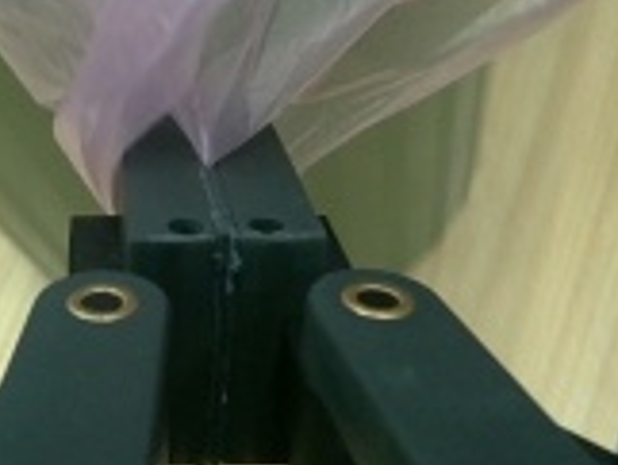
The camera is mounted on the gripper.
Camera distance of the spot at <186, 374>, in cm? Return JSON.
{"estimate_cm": 8.9}
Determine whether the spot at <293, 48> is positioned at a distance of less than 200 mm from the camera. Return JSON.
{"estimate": true}
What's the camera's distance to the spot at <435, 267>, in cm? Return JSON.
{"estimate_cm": 25.7}
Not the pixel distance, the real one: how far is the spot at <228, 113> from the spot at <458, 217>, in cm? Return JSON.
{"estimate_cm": 17.1}
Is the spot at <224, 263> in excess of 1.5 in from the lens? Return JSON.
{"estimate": true}
